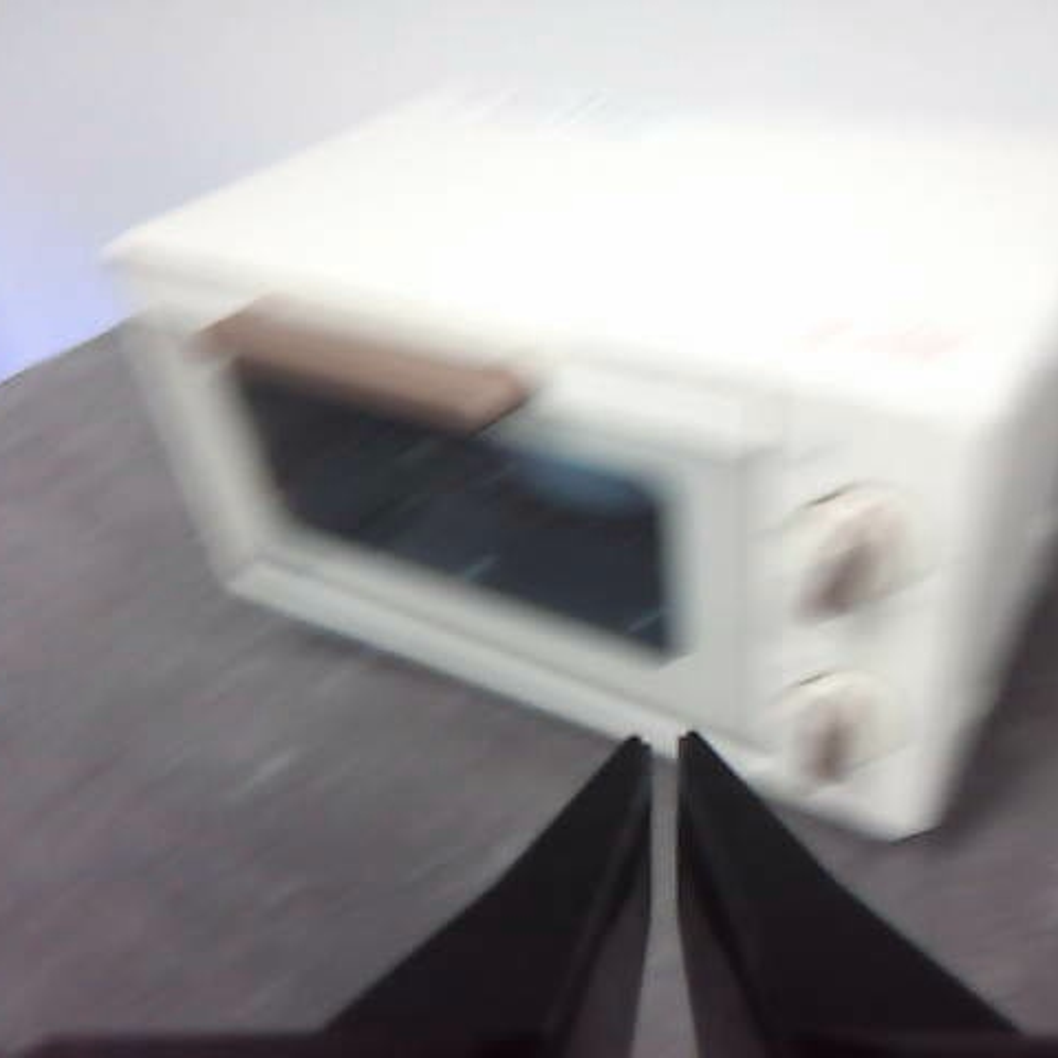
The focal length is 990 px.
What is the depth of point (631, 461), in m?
0.33
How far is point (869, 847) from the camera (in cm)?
39.2
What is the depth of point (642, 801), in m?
0.10
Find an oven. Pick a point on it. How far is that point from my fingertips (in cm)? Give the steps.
Where the fingertips would meet: at (666, 764), depth: about 12.3 cm
Oven: at (642, 417), depth: about 31.1 cm
Ahead = object depth - fingertip depth = 31.1 - 12.3 = 18.8 cm
Right of the fingertips: about -0.6 cm
Down from the fingertips: about -6.4 cm
Distance = sqrt(ahead^2 + right^2 + down^2) = sqrt(18.8^2 + (-0.6)^2 + (-6.4)^2) = 19.9 cm
